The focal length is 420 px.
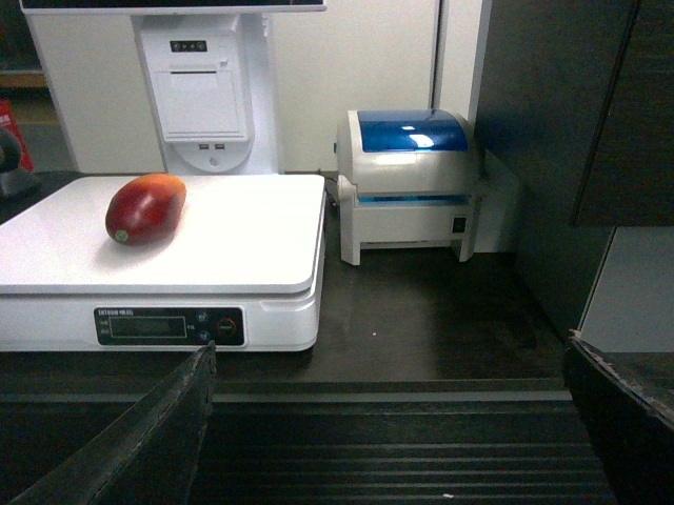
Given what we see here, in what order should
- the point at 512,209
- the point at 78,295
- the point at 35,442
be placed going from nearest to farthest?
the point at 78,295
the point at 35,442
the point at 512,209

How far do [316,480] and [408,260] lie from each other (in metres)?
0.286

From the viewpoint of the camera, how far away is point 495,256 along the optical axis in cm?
56.9

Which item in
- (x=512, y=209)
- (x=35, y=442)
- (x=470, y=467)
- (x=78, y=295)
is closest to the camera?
(x=78, y=295)

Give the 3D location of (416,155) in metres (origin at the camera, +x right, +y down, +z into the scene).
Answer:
(0.084, -0.123, 0.488)

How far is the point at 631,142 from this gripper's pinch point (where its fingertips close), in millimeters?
249

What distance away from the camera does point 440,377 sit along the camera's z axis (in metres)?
0.382

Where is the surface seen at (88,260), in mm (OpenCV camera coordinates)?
(-235, -2, 392)

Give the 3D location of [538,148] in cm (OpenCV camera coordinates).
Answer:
(15.4, -9.0, 33.5)

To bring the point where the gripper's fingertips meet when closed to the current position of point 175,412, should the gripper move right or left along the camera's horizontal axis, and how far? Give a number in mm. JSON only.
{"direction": "left", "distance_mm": 40}

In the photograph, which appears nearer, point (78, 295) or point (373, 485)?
point (78, 295)

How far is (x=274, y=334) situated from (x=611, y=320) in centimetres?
30.4

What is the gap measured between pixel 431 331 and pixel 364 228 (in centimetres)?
15.6

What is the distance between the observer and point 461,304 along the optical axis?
0.477m

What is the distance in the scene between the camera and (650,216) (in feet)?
0.936

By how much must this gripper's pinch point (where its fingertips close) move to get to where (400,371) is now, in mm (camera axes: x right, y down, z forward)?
(43, 77, 286)

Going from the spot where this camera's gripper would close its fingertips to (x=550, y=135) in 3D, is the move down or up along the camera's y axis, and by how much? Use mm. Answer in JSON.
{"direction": "up", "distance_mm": 117}

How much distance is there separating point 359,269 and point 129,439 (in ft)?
1.573

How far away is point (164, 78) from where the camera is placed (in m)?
0.563

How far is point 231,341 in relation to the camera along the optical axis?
37.0cm

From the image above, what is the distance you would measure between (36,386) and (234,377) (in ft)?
0.571

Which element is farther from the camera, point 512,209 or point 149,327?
point 512,209

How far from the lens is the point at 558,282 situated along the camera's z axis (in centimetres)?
43.0

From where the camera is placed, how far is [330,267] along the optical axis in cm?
55.2

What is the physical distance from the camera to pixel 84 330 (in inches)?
14.64

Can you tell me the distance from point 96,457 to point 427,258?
1.728 ft

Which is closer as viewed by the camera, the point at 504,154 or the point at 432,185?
the point at 504,154
